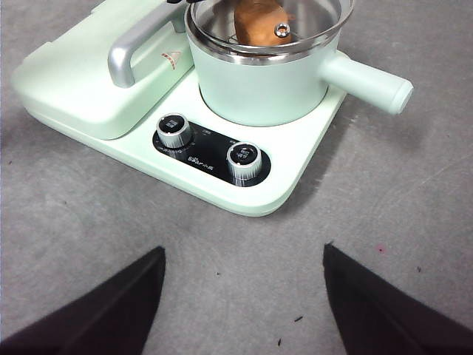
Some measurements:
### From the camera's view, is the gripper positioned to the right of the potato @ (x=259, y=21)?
No

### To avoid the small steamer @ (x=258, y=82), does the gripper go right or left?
left

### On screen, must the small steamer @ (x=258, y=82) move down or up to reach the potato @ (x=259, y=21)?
up

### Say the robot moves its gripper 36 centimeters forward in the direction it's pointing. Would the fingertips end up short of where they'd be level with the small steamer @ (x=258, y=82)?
No

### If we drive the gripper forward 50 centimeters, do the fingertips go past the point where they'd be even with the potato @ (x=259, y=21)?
Yes

